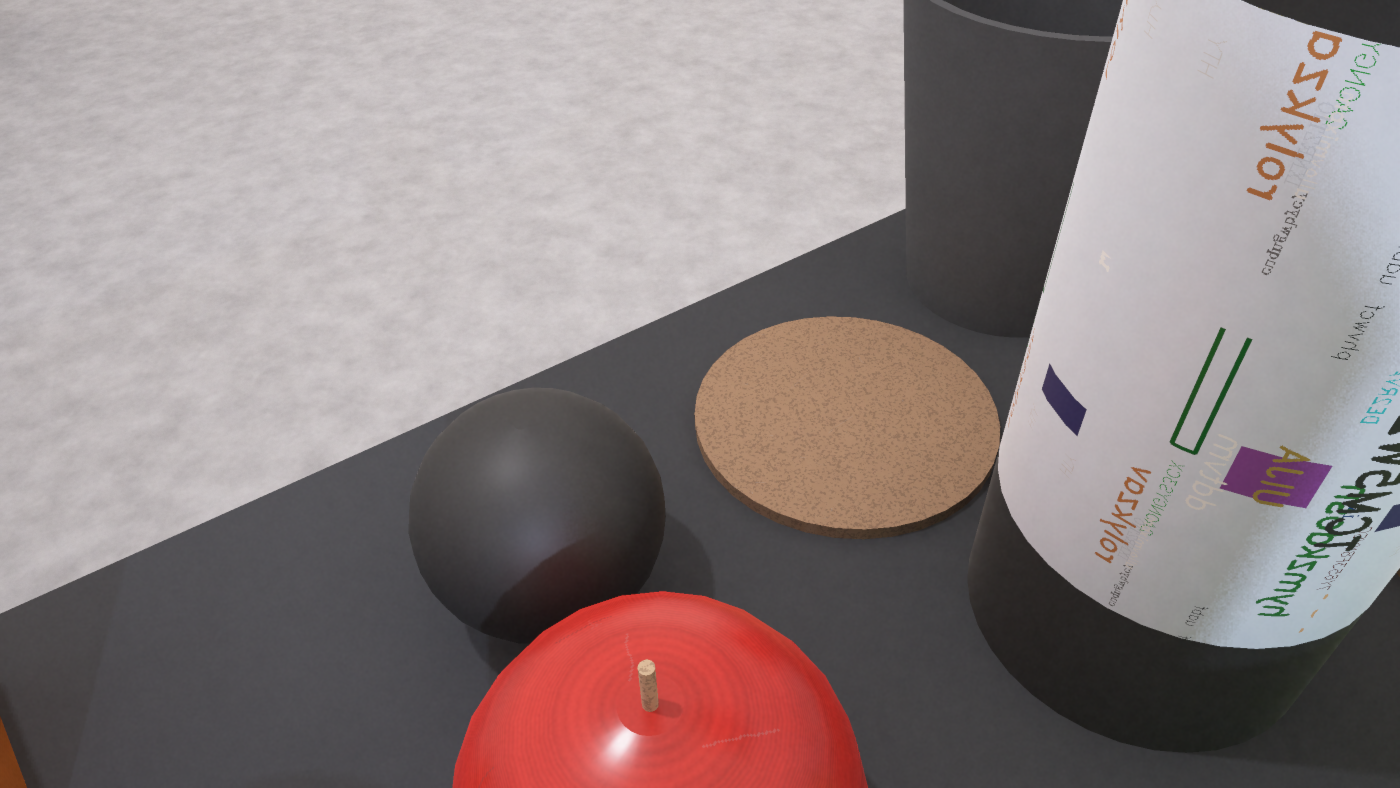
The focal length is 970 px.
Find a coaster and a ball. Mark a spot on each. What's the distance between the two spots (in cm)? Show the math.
Coaster: at (847, 427), depth ≈ 27.1 cm
Ball: at (535, 511), depth ≈ 19.1 cm
Gap in the image plane ≈ 7.5 cm
Depth gap = 27.1 − 19.1 = 8.0 cm
Distance = √(gap in the image plane² + depth gap²) = √(7.5² + 8.0²) = 11.0 cm
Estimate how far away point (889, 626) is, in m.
0.229
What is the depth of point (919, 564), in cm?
24.2
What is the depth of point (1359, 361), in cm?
13.2
